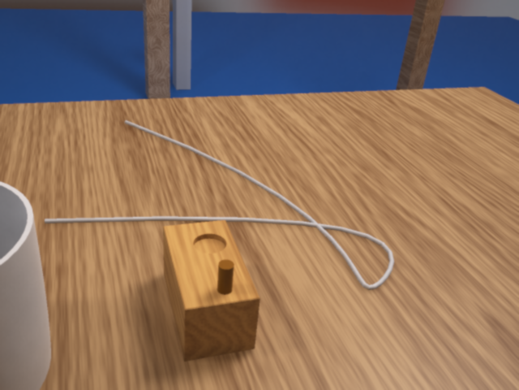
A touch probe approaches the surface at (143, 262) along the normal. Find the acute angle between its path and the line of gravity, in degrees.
about 0 degrees
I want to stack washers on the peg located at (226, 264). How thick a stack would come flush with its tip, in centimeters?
about 1.6 centimetres
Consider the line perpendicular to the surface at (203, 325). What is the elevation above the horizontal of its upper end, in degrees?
about 0 degrees
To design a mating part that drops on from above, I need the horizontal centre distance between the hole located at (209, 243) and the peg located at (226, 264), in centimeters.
about 4.0 centimetres
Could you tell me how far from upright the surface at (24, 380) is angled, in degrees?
about 3 degrees
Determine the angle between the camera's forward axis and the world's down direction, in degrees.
about 59 degrees
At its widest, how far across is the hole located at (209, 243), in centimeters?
about 1.9 centimetres
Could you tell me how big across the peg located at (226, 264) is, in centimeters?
about 0.8 centimetres
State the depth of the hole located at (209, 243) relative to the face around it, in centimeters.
about 0.4 centimetres
